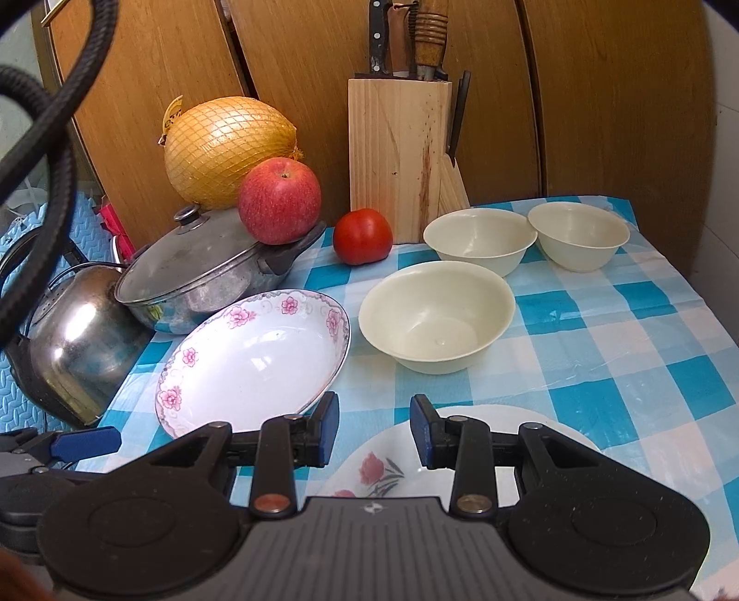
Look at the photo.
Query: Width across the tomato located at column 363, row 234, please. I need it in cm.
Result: Around 7 centimeters, I'd say.
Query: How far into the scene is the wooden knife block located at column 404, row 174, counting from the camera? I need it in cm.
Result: The camera is 38 centimeters from the wooden knife block located at column 404, row 174.
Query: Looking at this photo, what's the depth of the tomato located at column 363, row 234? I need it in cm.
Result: About 38 centimeters from the camera.
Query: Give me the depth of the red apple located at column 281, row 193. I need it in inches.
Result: I'd say 11 inches.
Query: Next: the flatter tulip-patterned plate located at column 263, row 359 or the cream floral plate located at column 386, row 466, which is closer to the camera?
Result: The cream floral plate, I think.
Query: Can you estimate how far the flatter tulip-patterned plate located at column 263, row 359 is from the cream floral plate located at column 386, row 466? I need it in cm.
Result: roughly 17 centimeters
